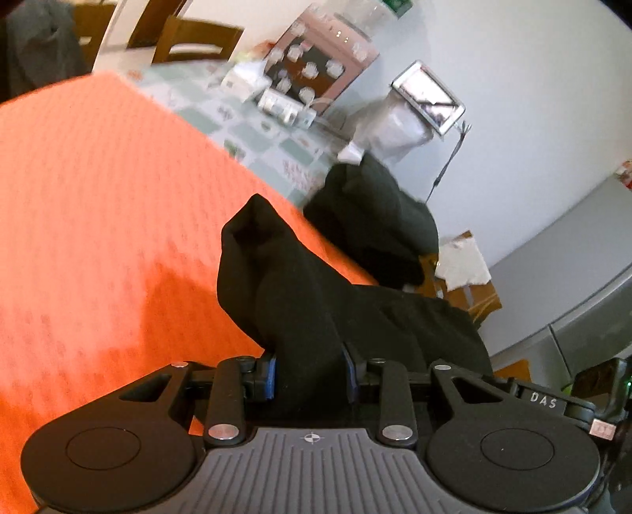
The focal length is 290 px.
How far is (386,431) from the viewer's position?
5.9cm

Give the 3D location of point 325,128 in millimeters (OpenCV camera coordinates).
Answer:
(34, -480, 933)

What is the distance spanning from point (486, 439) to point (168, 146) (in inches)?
20.06

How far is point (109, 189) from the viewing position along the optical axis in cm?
29.4

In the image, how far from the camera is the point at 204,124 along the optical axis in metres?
0.51

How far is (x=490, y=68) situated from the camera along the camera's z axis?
783mm

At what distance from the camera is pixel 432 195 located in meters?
1.16

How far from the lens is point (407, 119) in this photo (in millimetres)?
666

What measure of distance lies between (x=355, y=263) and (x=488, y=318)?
3.260ft

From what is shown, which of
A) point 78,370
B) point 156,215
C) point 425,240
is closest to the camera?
point 78,370

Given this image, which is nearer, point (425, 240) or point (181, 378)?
point (181, 378)

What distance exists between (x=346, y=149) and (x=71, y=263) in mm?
721

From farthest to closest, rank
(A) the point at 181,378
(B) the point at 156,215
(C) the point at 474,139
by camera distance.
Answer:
(C) the point at 474,139, (B) the point at 156,215, (A) the point at 181,378

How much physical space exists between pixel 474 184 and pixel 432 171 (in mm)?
214

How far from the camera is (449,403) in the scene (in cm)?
6.8

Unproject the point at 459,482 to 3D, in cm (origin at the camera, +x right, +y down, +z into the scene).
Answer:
(2.7, 4.1, 4.0)

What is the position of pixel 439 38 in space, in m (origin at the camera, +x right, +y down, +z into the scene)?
(0.456, -0.845, 0.765)

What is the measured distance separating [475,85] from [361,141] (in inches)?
23.73

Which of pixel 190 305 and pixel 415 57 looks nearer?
pixel 190 305

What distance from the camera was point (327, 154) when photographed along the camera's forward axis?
0.84 metres

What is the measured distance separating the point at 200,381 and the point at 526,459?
0.310ft

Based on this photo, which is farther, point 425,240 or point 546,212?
point 546,212

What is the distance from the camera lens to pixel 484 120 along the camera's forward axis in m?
0.93
